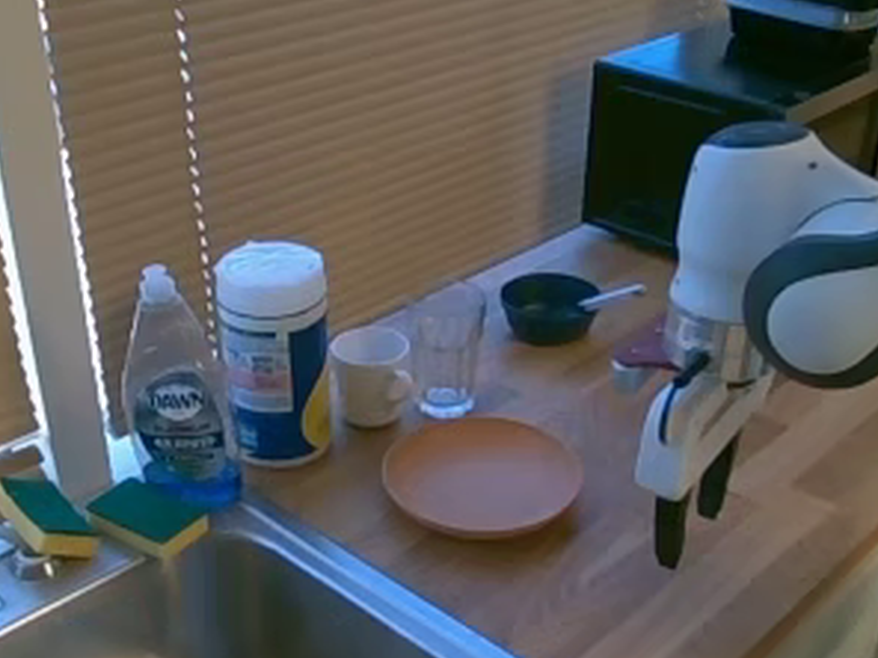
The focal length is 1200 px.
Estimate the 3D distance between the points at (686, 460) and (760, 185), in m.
0.20
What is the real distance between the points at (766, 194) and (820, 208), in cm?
3.9
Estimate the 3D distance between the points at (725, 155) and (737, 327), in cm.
12.4
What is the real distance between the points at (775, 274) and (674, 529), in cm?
26.7
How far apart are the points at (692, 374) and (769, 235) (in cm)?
11.2
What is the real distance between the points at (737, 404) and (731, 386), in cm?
4.7
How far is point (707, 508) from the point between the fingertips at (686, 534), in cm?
4.1
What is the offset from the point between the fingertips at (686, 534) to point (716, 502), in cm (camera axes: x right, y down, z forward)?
3.0, -2.6, 1.8
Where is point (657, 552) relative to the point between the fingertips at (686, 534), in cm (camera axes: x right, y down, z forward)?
-3.3, 1.0, -3.5
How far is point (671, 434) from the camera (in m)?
0.86
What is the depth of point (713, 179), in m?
0.82
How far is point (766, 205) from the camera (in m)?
0.81
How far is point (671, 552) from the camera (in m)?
0.96
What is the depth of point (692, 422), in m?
0.85
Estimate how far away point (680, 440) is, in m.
0.85
